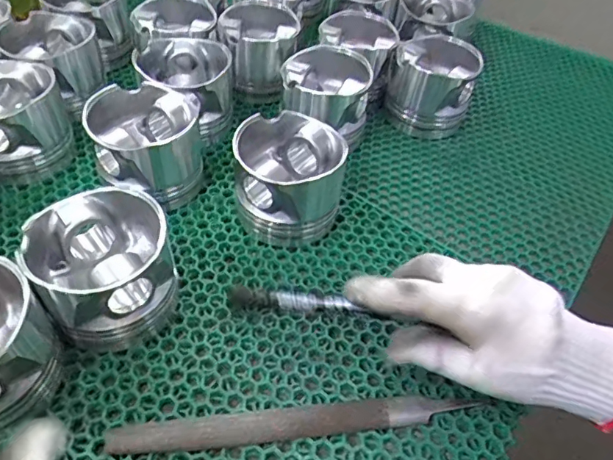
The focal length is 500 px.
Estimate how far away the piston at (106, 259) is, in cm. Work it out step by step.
Opposite edges: (99, 187), (99, 352)
Actual span ≈ 11.3 cm
Span in the image = 352 - 187 = 165 px
Depth = focal length × actual span / span in the image = 500 × 11.3 / 165 = 34.2 cm
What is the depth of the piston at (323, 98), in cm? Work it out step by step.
Opposite edges: (349, 49), (350, 150)
Actual span ≈ 10.2 cm
Span in the image = √((350 - 349)² + (150 - 49)²) = 101 px
Depth = focal length × actual span / span in the image = 500 × 10.2 / 101 = 50.5 cm
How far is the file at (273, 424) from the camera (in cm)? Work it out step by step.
Opposite edges: (104, 444), (489, 401)
Actual span ≈ 24.5 cm
Span in the image = √((489 - 104)² + (444 - 401)²) = 387 px
Depth = focal length × actual span / span in the image = 500 × 24.5 / 387 = 31.7 cm
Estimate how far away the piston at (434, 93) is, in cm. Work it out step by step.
Opposite edges: (434, 34), (434, 139)
Actual span ≈ 11.3 cm
Span in the image = 139 - 34 = 105 px
Depth = focal length × actual span / span in the image = 500 × 11.3 / 105 = 53.8 cm
